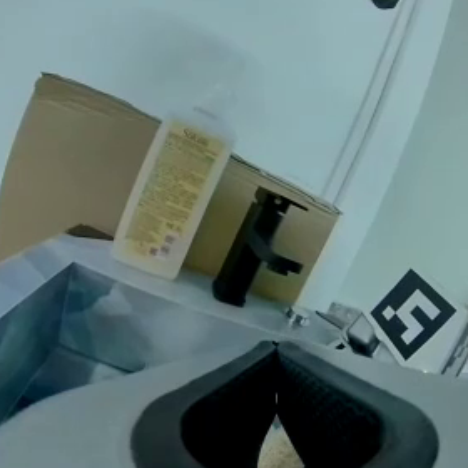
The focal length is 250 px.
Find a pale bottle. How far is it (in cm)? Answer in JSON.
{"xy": [167, 198], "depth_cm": 30.2}
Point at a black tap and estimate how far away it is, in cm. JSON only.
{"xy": [253, 241], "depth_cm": 30.2}
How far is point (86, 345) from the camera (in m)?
0.27
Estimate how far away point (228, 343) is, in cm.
31.9
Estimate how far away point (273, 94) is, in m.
0.45
